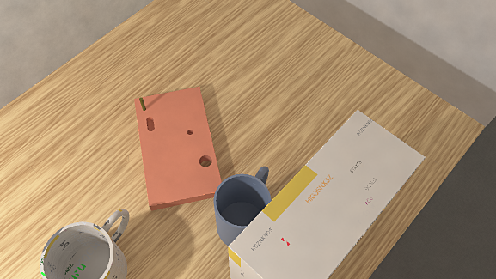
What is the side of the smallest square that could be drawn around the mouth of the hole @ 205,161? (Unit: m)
0.020
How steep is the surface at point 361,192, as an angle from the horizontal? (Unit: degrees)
0
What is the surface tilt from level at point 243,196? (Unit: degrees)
90
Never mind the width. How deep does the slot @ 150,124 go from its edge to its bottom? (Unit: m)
0.011
